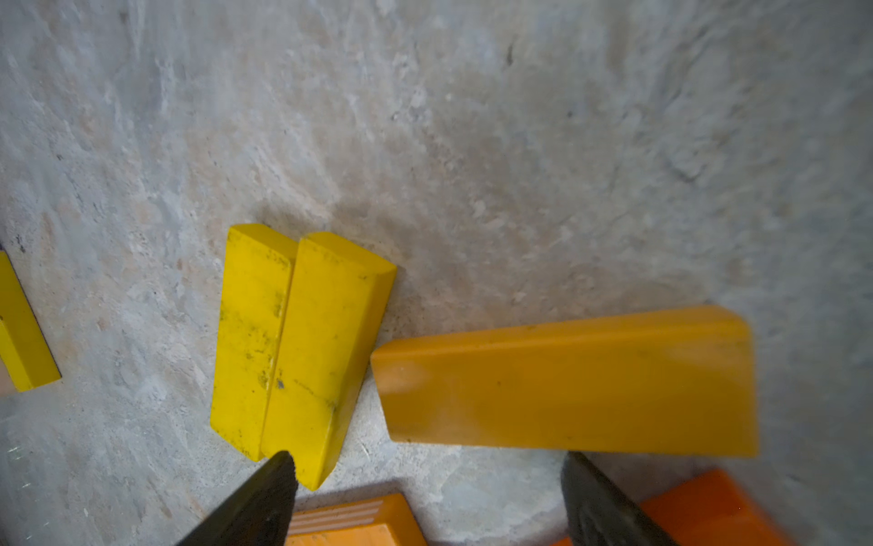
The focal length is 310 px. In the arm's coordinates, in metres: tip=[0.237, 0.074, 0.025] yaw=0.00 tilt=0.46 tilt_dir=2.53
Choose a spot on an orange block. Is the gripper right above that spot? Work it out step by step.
Orange block: at (377, 522)
Going straight down, the gripper lands at: (444, 427)
Offset right in the picture ≈ -0.021 m
Offset up in the picture ≈ -0.035 m
Picture right, in the arm's axes = (cos(yaw), sin(yaw)) = (cos(0.00), sin(0.00)) = (1.000, 0.000)
Picture up, in the arm's axes = (-sin(yaw), cos(yaw)) = (0.000, 1.000)
Move = offset right × picture right + offset up × picture up = -0.021 × (1.000, 0.000) + (-0.035) × (0.000, 1.000) = (-0.021, -0.035) m
Target = tip + move = (0.237, 0.074) + (-0.021, -0.035) = (0.216, 0.039) m
Distance to move = √((-0.021)² + (-0.035)²) = 0.041 m
Lined up (within 0.02 m)? 0.041 ≥ 0.02, so no
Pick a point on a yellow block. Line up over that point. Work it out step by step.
Yellow block: at (343, 279)
Going straight down, the gripper lands at: (444, 427)
Offset right in the picture ≈ -0.027 m
Offset up in the picture ≈ 0.052 m
Picture right, in the arm's axes = (cos(yaw), sin(yaw)) = (cos(0.00), sin(0.00)) = (1.000, 0.000)
Picture up, in the arm's axes = (-sin(yaw), cos(yaw)) = (0.000, 1.000)
Move = offset right × picture right + offset up × picture up = -0.027 × (1.000, 0.000) + 0.052 × (0.000, 1.000) = (-0.027, 0.052) m
Target = tip + move = (0.237, 0.074) + (-0.027, 0.052) = (0.210, 0.126) m
Distance to move = √((-0.027)² + 0.052²) = 0.059 m
Lined up before the move (within 0.02 m)? 0.059 ≥ 0.02, so no
